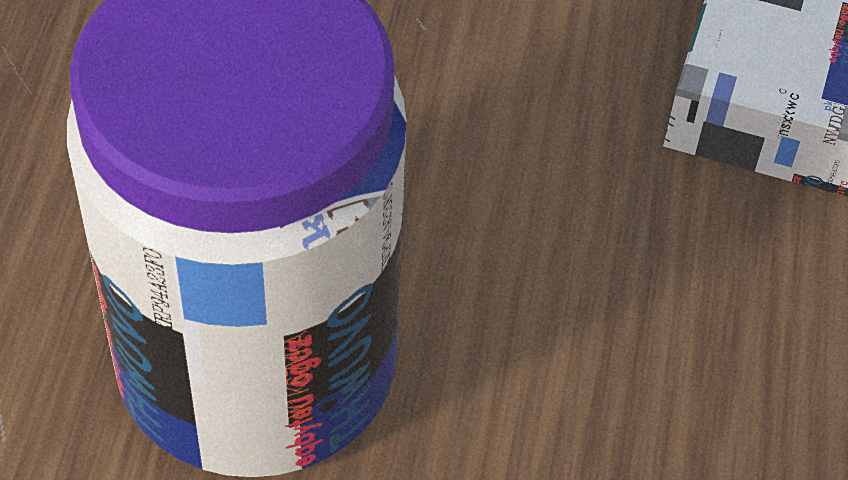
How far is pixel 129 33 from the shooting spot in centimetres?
38.8

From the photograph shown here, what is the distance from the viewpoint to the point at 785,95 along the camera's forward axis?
1.661ft

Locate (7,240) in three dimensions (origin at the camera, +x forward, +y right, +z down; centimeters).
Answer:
(50.6, -11.3, 0.0)

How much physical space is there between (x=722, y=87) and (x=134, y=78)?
0.617 feet

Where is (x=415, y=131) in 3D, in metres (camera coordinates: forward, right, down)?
(0.531, -0.002, -0.031)

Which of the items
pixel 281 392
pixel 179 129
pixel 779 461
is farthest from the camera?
pixel 779 461

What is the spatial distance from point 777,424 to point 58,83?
22.3 centimetres

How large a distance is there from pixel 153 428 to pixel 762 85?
0.19 metres

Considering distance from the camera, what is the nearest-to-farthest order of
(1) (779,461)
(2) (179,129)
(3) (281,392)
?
(2) (179,129)
(3) (281,392)
(1) (779,461)

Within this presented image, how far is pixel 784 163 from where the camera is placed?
1.702ft

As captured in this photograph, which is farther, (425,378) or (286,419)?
(425,378)

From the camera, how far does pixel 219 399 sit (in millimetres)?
430

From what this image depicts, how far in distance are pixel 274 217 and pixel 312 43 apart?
39 mm

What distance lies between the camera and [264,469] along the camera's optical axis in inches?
18.10

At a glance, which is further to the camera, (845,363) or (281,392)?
(845,363)

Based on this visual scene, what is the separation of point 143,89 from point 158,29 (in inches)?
0.63

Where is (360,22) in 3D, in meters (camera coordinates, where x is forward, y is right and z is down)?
(0.392, -0.013, -0.046)

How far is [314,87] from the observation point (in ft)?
1.25

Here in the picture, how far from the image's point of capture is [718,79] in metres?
0.51

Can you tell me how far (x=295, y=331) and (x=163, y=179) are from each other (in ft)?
0.18

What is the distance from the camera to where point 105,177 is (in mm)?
380

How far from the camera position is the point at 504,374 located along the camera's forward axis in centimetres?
48.8
